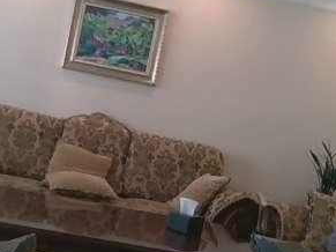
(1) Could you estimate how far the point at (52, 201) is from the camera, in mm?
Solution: 2231 mm.
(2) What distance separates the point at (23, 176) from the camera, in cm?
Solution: 333.6 cm.
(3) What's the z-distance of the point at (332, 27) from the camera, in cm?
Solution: 421.8 cm.
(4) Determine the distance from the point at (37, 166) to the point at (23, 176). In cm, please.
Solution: 13.0 cm.
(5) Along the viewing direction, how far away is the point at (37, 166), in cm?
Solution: 337.8 cm.
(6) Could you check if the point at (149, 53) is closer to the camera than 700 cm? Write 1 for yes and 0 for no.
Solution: 1
